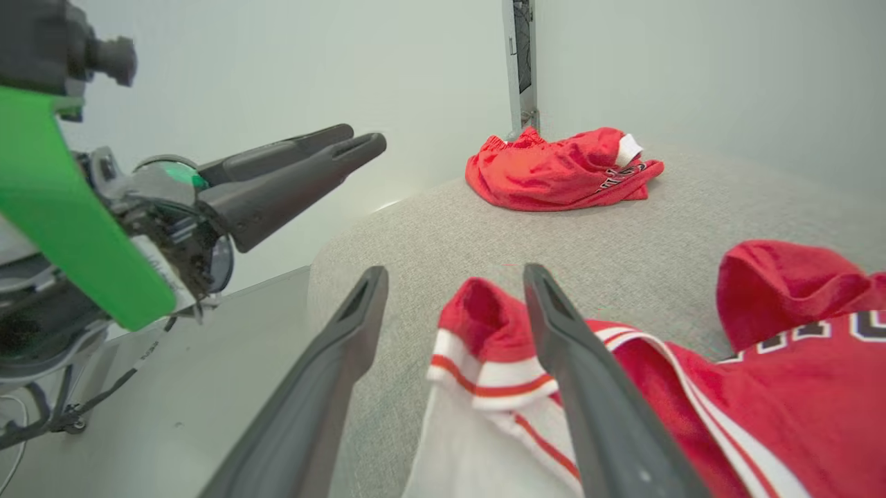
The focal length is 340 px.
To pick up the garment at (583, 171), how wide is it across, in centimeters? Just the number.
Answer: 6.6
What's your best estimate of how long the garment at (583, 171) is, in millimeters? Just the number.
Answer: 214
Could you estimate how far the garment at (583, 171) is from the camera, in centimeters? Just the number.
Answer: 30.6
